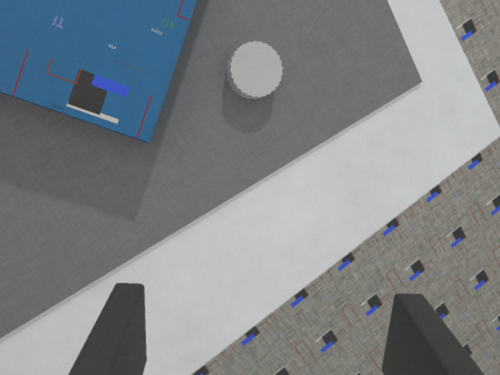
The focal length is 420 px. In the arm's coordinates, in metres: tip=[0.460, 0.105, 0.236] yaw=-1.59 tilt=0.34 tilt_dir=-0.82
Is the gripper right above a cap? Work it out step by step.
Cap: at (254, 69)
Going straight down, the gripper lands at: (175, 213)
Gap right in the image ≈ 0.049 m
Gap up in the image ≈ 0.101 m
Image right, in the arm's axes = (cos(yaw), sin(yaw)) = (cos(-1.59), sin(-1.59)) = (-0.019, -1.000)
Image up, in the arm's axes = (-sin(yaw), cos(yaw)) = (1.000, -0.019)
Move = gap right · image right + gap up · image up = 0.049 · (-0.019, -1.000) + 0.101 · (1.000, -0.019) = (0.100, -0.051) m
Goal = tip + move = (0.460, 0.105) + (0.100, -0.051) = (0.560, 0.054) m
Length of the move = √(0.100² + (-0.051)²) = 0.112 m
Lined up (within 0.02 m)? 0.112 ≥ 0.02, so no
